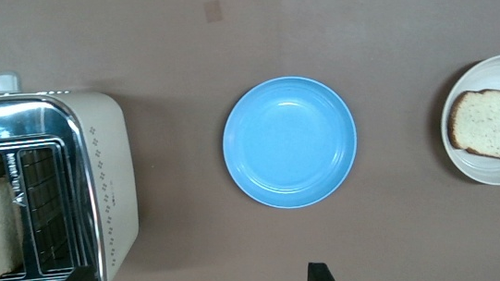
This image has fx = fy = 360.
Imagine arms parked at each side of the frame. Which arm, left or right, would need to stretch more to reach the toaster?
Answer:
Right.
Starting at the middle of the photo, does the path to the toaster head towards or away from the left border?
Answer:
Towards.
